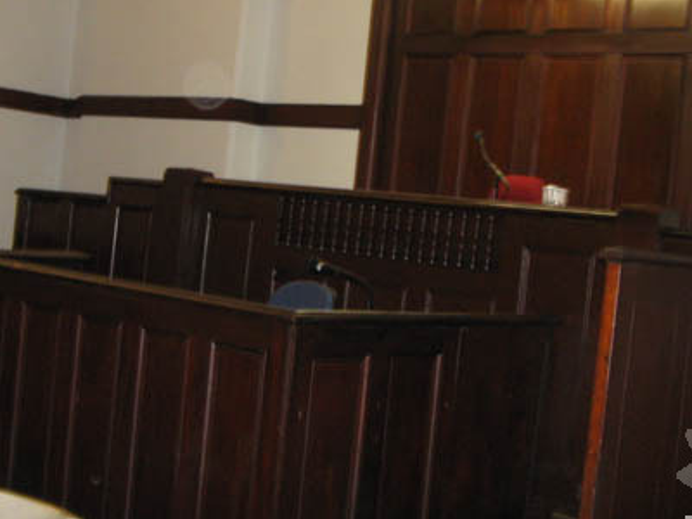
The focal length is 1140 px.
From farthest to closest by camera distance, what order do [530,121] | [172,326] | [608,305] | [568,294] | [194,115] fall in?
[194,115] > [530,121] > [568,294] > [172,326] > [608,305]

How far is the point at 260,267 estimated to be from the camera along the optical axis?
5758 mm

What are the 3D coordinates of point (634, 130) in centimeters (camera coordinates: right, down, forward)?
(161, -72, 638)

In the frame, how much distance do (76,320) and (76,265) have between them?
64.0 inches

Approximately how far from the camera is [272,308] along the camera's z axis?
3597mm

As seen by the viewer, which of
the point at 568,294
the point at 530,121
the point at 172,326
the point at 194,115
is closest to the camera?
the point at 172,326

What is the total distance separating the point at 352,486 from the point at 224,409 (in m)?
0.49

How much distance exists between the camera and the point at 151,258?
6076mm

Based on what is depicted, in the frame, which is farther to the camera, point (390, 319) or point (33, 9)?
point (33, 9)

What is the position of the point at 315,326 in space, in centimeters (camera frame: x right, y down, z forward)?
(-10, 21, 359)

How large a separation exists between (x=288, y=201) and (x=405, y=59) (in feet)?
7.37

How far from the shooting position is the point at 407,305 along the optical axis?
5204 mm

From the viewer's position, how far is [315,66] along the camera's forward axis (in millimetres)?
8102

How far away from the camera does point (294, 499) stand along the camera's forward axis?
3.59 meters

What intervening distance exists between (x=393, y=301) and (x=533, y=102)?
216 cm

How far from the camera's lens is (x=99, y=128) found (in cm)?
940

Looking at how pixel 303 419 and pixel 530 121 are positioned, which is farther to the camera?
pixel 530 121

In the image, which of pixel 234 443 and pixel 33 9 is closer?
pixel 234 443

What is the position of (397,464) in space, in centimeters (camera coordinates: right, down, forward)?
(17, 69, 391)

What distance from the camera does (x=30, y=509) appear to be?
2363mm

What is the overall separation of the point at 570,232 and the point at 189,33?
4.84 m

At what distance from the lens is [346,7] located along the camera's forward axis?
7920 mm

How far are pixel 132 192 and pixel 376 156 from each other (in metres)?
1.78
